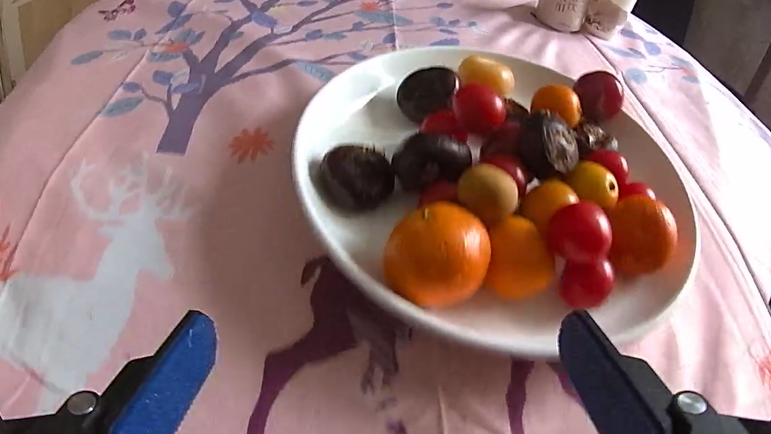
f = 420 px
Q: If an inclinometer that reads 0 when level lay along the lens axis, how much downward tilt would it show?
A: 49°
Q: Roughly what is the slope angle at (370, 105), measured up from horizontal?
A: 35°
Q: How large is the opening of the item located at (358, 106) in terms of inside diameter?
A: 9.1 in
